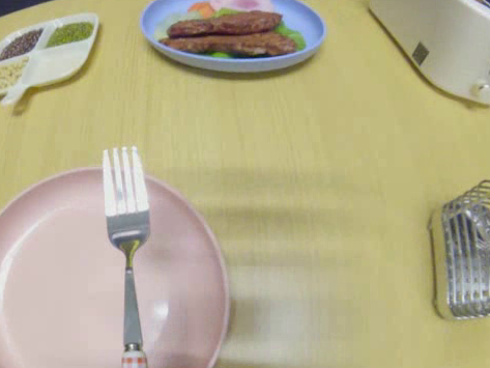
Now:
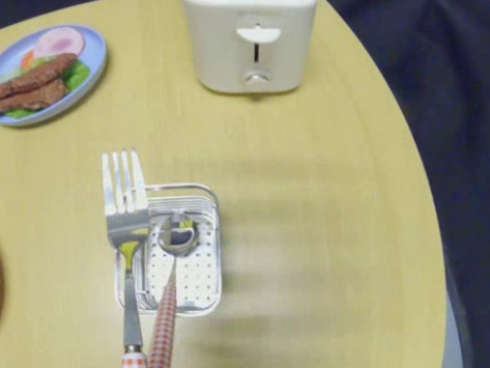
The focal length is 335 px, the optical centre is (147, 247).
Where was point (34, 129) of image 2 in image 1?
[244, 80]
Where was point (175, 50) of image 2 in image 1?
[376, 40]
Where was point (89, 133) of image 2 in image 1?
[327, 100]
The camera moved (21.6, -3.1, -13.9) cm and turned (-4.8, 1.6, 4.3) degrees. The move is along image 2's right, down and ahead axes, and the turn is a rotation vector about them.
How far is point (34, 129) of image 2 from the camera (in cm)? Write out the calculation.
Same point in image 1: (244, 80)
Lens distortion: too large to triangulate
Depth ≈ 39.3 cm
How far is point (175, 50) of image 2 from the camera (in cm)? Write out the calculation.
Same point in image 1: (376, 40)
Lens distortion: too large to triangulate
Depth ≈ 37.1 cm
